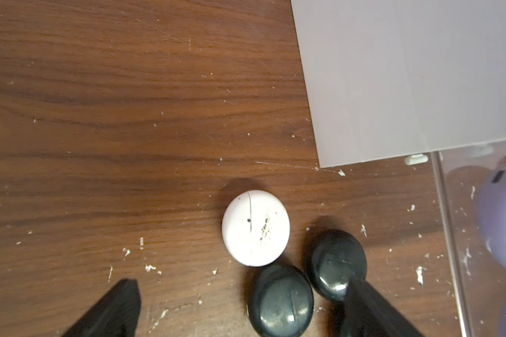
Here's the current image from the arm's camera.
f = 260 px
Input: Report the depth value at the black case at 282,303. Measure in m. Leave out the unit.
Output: 0.174
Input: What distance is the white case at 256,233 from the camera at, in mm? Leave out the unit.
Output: 178
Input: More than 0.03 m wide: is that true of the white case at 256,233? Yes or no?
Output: yes
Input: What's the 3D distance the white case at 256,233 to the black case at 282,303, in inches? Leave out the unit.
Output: 1.8
